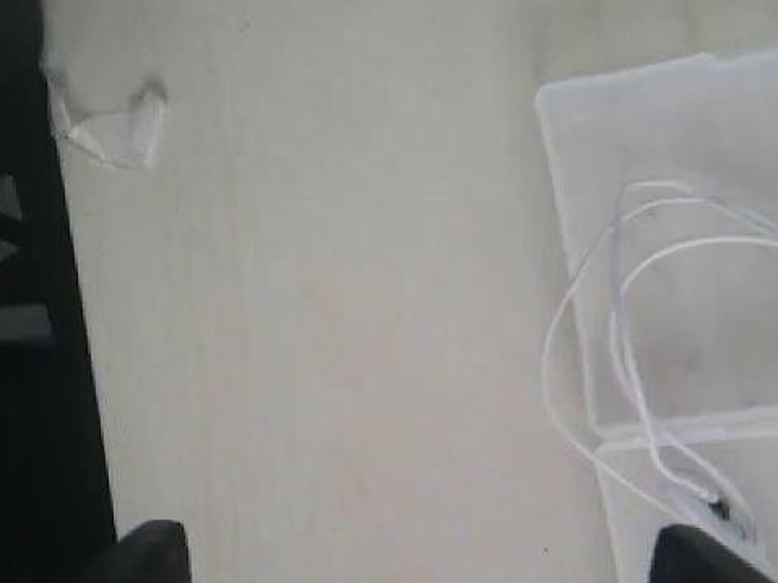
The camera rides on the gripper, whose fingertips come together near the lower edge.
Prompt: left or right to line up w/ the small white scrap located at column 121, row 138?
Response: left

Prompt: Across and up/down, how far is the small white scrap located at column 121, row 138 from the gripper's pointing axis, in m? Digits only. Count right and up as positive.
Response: -0.092, 0.048

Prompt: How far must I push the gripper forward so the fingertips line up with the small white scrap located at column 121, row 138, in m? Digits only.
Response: 0.164

